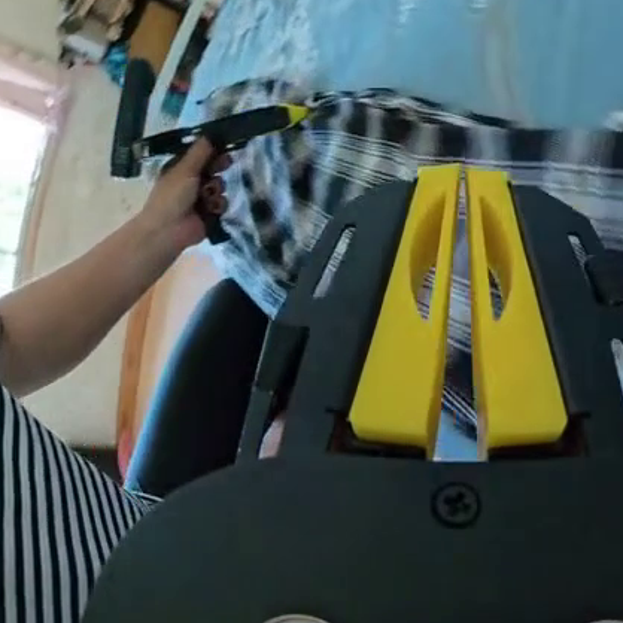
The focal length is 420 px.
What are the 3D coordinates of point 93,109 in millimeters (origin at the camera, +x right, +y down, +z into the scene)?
(-1934, -1479, 3158)

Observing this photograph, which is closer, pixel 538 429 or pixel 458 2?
pixel 538 429

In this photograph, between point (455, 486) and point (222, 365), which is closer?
point (455, 486)

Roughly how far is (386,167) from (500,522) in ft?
1.264

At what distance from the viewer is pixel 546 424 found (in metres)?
0.061

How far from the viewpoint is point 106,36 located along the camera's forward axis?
225.0cm

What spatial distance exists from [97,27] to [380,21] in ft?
8.609

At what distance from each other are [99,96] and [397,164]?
3.690 metres

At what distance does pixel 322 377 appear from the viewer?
0.246 feet

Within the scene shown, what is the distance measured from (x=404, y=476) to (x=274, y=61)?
84.4cm

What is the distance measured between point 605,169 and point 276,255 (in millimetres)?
417

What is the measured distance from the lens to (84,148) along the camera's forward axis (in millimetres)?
3215

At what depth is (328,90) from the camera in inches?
21.61

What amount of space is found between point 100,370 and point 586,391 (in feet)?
14.283

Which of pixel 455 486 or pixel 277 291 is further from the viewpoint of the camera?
pixel 277 291

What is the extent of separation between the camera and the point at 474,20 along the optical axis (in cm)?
32.7

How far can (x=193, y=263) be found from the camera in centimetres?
286.2

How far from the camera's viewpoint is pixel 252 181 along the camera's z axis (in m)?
0.677

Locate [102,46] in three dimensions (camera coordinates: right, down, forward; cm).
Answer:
(-148.5, -151.7, 230.4)

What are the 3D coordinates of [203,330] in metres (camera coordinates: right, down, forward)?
(-0.163, 0.032, 0.656)

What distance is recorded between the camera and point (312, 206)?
0.517 metres

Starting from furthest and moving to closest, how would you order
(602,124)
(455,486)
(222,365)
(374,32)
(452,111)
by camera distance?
(222,365) > (374,32) > (452,111) > (602,124) > (455,486)

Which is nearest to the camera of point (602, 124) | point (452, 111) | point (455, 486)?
point (455, 486)
